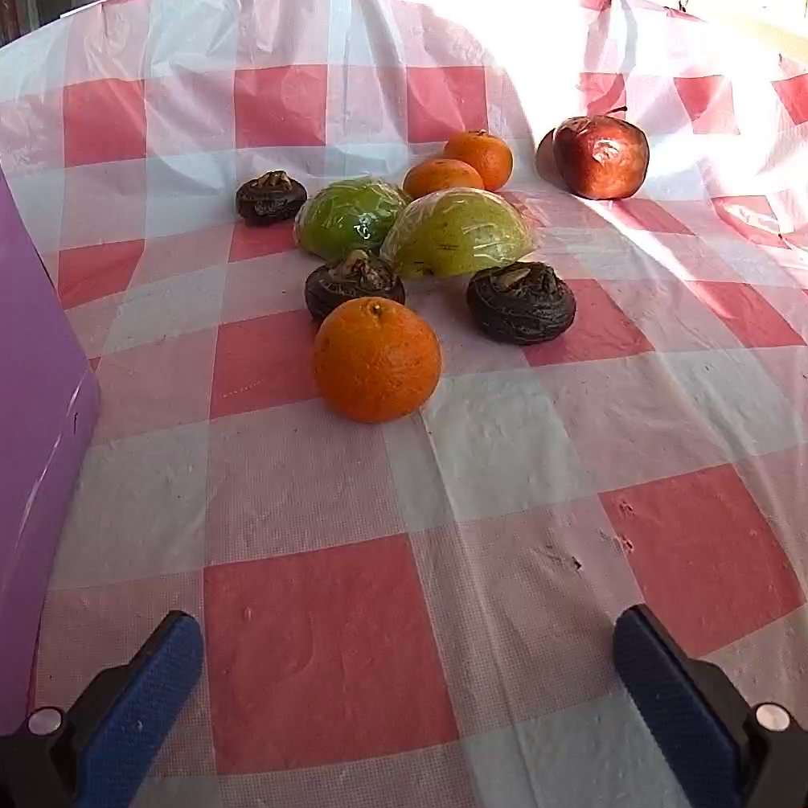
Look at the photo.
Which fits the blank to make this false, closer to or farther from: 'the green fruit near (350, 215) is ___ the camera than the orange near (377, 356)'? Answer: Closer to
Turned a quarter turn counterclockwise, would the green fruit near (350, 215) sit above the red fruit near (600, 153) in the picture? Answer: No
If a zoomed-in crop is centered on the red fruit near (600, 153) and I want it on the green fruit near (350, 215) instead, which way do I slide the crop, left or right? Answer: Left
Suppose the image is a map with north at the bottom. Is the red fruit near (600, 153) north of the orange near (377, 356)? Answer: No
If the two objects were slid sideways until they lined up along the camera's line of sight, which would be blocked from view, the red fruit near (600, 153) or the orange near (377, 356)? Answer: The red fruit
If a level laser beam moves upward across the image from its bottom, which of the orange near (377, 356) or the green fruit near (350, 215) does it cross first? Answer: The orange
